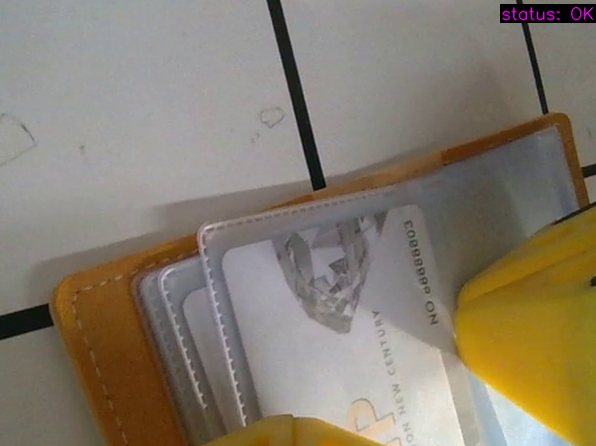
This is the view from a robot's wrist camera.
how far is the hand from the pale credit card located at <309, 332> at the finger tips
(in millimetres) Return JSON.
{"estimate_mm": 22}
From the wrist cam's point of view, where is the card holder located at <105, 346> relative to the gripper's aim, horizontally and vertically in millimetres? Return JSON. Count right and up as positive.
{"right_mm": -31, "up_mm": 19}
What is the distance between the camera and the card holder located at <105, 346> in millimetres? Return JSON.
{"estimate_mm": 89}
